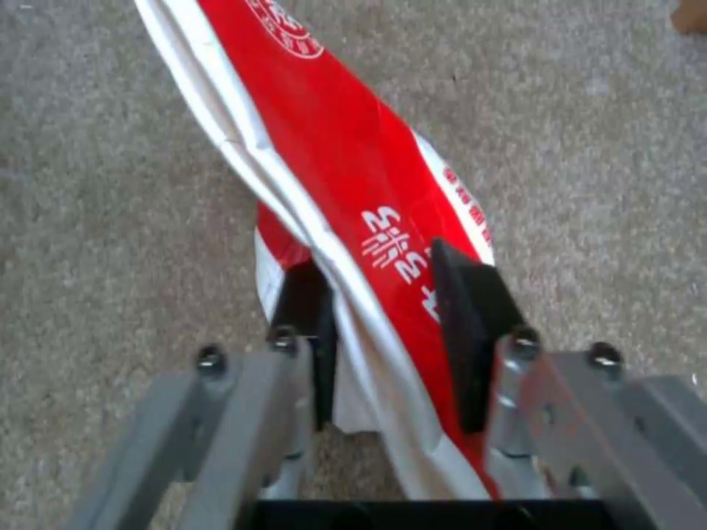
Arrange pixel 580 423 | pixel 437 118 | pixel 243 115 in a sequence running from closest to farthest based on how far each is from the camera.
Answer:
1. pixel 580 423
2. pixel 243 115
3. pixel 437 118

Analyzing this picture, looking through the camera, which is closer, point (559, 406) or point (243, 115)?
point (559, 406)

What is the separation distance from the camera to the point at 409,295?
0.397 ft

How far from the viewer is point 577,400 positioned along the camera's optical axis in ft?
0.23

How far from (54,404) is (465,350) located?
0.14 meters

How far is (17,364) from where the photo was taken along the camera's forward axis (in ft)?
0.43

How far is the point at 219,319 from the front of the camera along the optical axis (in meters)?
0.15

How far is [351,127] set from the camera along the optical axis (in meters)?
0.13

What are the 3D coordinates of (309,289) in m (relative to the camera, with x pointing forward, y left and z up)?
(0.110, 0.014, -0.006)

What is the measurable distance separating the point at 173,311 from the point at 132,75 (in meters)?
0.09

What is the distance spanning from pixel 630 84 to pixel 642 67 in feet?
0.05

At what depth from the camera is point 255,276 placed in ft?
0.50

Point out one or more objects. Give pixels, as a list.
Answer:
- carton (331, 147)

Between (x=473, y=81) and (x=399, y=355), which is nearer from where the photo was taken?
(x=399, y=355)

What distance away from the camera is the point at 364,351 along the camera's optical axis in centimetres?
11.8

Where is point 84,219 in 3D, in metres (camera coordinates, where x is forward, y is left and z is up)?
(0.146, 0.111, 0.013)

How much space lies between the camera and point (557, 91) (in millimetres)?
201

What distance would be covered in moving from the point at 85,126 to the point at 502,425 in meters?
0.18
